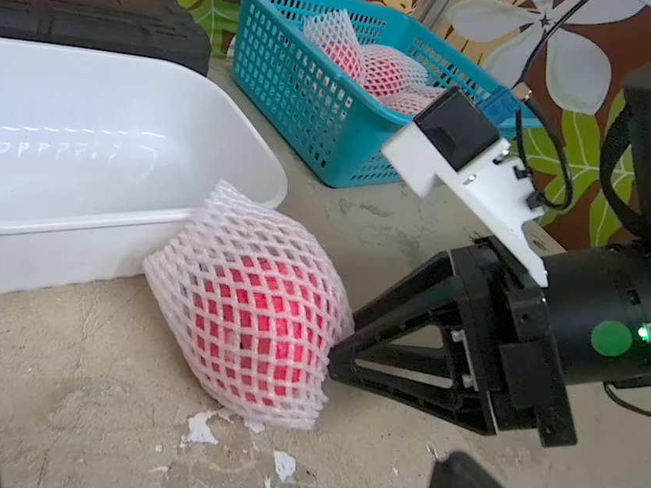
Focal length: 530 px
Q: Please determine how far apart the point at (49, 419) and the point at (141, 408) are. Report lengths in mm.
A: 46 mm
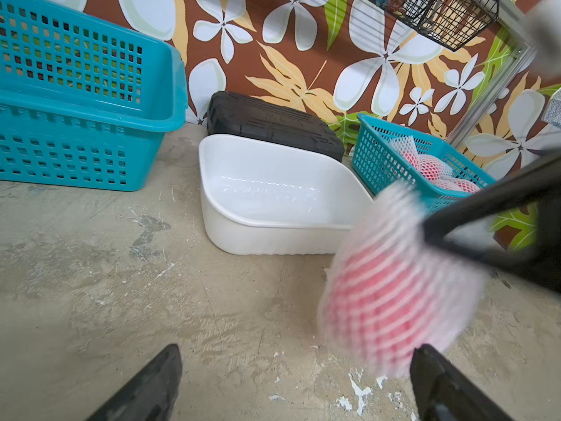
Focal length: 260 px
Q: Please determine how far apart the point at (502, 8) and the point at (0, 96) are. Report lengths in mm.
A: 816 mm
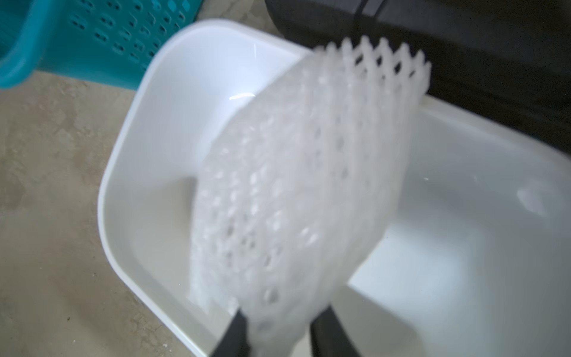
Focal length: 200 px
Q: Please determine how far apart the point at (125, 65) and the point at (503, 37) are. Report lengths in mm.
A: 228 mm
